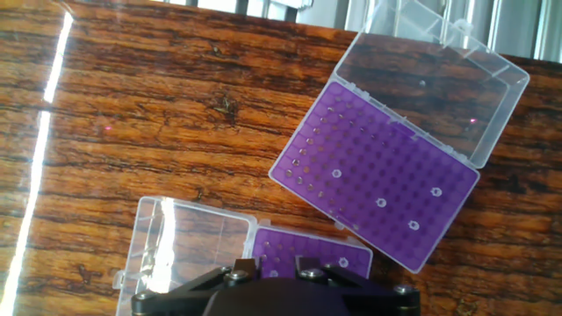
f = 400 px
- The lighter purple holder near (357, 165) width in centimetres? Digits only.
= 8.0
